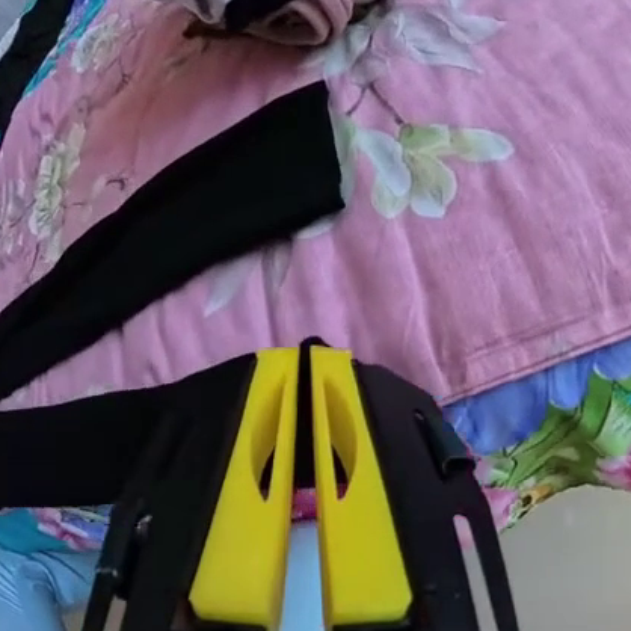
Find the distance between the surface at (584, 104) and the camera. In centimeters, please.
22.2 centimeters from the camera.
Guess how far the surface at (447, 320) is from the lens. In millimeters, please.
It's about 242 millimeters away.
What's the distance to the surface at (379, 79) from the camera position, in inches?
About 11.8 inches.
